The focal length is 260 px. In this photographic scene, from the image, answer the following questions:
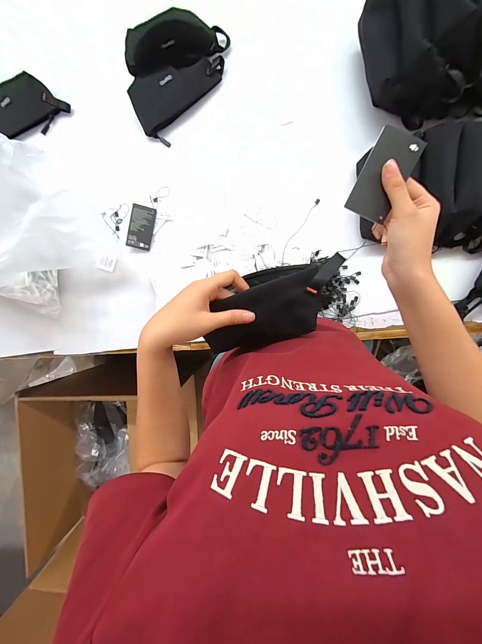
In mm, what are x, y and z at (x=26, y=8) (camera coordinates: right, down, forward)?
(-689, -1005, 847)

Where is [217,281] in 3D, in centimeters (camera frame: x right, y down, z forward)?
(-2.8, -4.8, 31.3)

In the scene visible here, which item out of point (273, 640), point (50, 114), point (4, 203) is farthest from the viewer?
point (50, 114)

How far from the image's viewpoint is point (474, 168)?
43.3 centimetres

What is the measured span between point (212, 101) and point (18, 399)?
98.3 cm

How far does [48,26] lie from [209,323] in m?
1.295

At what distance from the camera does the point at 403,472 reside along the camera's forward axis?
0.561 ft

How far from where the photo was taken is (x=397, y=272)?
0.299 meters

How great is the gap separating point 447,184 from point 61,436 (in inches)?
52.13

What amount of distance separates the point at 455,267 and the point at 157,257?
606mm

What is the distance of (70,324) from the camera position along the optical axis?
1.979 ft

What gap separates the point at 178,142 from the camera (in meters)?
0.571

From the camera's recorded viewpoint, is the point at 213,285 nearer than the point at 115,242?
Yes

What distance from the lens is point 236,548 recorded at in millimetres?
157

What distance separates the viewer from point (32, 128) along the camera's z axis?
58.9cm

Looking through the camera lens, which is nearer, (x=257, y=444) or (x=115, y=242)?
(x=257, y=444)

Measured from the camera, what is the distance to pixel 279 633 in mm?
131

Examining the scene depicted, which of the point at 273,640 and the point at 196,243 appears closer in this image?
the point at 273,640

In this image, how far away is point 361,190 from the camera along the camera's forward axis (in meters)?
0.297

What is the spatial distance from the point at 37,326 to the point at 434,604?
2.446 feet

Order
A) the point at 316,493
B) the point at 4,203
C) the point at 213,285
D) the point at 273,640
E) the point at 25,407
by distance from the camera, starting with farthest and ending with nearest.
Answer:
the point at 25,407 → the point at 4,203 → the point at 213,285 → the point at 316,493 → the point at 273,640

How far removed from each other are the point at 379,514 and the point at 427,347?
225 millimetres

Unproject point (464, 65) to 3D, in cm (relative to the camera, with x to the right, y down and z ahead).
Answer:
(34.7, -39.8, 41.0)
